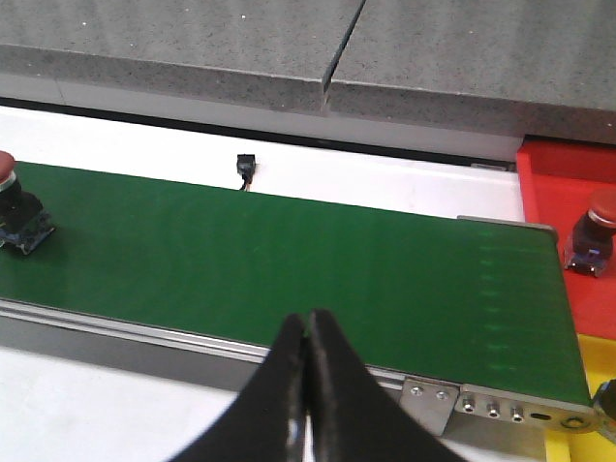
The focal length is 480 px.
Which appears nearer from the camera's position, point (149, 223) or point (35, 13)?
point (149, 223)

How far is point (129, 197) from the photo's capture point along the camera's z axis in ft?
1.369

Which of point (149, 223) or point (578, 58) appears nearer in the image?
point (149, 223)

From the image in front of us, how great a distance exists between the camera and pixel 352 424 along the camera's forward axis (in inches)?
2.72

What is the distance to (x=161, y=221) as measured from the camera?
396 millimetres

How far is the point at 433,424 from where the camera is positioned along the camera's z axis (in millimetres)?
328

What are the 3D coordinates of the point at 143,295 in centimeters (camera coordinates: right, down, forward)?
(-11.7, 4.6, 34.3)

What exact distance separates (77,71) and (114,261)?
13.40 inches

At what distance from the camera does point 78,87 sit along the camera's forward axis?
24.62 inches

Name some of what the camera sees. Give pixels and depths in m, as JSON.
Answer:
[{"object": "small black connector", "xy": [244, 169], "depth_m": 0.540}]

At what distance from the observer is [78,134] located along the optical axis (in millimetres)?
616

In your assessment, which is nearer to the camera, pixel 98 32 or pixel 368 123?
pixel 368 123

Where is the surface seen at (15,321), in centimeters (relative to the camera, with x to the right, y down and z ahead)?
(-21.2, 6.5, 35.1)

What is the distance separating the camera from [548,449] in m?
0.304

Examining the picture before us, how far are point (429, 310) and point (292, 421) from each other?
27.6 centimetres

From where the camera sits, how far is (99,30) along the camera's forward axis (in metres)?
0.608

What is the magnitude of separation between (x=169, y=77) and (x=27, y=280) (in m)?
0.300

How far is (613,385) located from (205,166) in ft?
1.448
